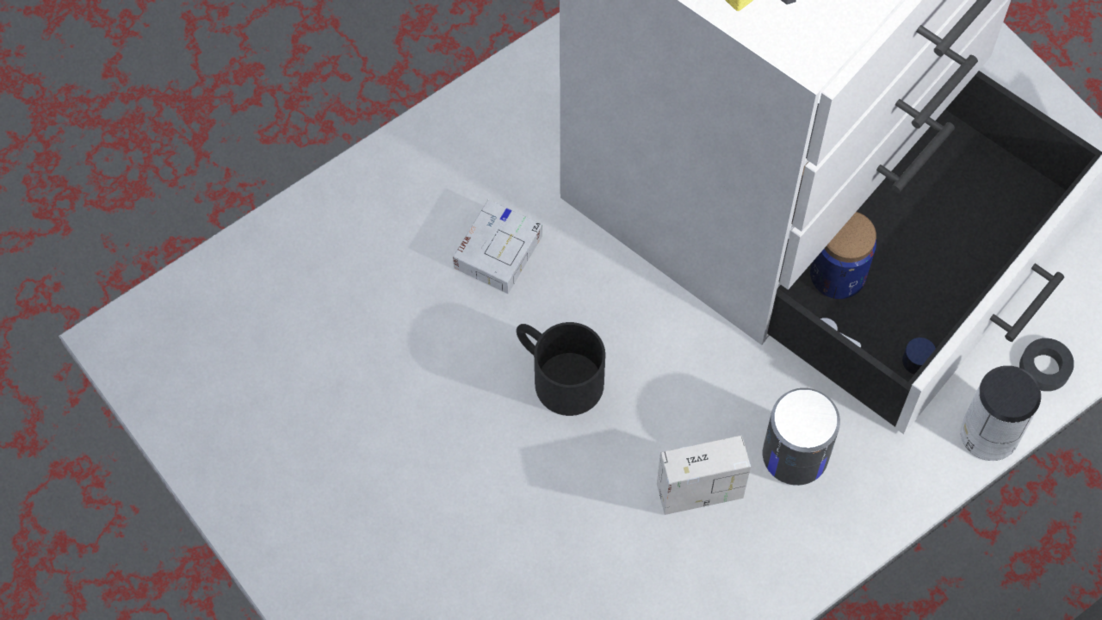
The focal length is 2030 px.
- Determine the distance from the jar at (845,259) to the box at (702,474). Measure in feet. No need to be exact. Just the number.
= 1
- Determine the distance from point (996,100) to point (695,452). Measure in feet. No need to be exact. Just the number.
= 2
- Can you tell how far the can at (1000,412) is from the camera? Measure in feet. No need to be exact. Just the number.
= 7
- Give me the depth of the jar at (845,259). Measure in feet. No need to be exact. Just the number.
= 7
